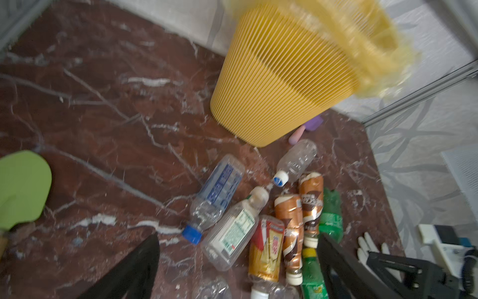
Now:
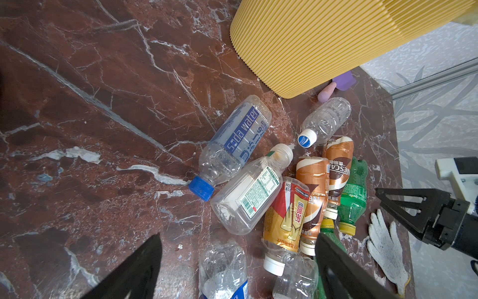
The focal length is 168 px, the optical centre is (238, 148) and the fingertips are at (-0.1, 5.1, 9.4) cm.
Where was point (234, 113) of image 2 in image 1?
[214, 171]
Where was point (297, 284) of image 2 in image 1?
out of view
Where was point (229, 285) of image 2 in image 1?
out of view
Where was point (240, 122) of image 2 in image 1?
[218, 178]
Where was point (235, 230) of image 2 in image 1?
[220, 267]
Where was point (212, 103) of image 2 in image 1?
[199, 162]
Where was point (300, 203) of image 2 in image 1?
[275, 237]
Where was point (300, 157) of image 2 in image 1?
[276, 195]
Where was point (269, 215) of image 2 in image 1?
[252, 251]
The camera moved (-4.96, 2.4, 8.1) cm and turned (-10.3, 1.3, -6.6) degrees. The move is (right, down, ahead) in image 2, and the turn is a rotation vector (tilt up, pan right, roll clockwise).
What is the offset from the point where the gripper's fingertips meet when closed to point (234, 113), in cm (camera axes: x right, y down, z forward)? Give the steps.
Match in image 1: (214, 171)
Lens distortion: small, but non-square pixels can throw off triangulation
Depth by eye: about 24.9 cm
Right of the camera: about -0.6 cm
Down from the camera: about -4.9 cm
From the fingertips = (right, down, depth) - fingertips = (-0.6, -4.9, 24.9) - (-0.1, 5.1, 9.4) = (-0.5, -10.0, 15.5) cm
Is that point where the fingertips would close? no
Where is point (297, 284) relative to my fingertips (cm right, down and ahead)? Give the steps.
Match in image 1: out of view, so can't triangulate
Depth by eye: about 24.7 cm
Right of the camera: about 8.7 cm
Down from the camera: about 18.7 cm
From the fingertips = (right, down, depth) - fingertips = (8.7, 18.7, 24.7) - (-0.1, 5.1, 9.4) = (8.8, 13.6, 15.3) cm
Is that point where the fingertips would close? no
